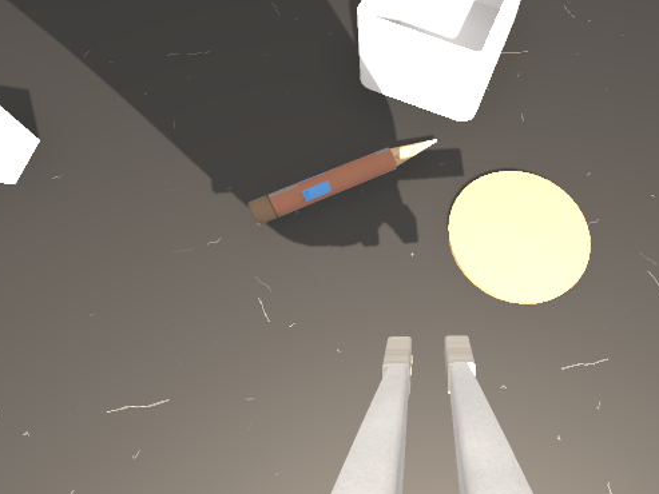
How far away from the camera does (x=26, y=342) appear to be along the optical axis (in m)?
0.271

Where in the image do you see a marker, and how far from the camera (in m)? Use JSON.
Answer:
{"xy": [332, 182], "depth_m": 0.275}

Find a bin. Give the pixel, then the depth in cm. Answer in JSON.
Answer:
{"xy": [447, 4], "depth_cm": 34.3}

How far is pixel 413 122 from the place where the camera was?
30.4 cm

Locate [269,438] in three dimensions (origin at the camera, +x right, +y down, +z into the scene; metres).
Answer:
(-0.028, 0.098, 0.236)

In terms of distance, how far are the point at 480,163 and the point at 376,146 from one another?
7.3 cm

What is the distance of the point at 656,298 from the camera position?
0.236m

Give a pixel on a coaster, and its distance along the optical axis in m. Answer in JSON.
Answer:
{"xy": [519, 236], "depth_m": 0.258}

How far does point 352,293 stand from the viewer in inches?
10.26

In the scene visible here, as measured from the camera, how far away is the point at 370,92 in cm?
31.8

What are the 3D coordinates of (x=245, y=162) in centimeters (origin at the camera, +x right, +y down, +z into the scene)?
(-5.1, -5.6, 30.4)

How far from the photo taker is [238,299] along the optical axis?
0.267 metres

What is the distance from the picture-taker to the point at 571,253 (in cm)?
25.0

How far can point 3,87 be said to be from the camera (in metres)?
0.344
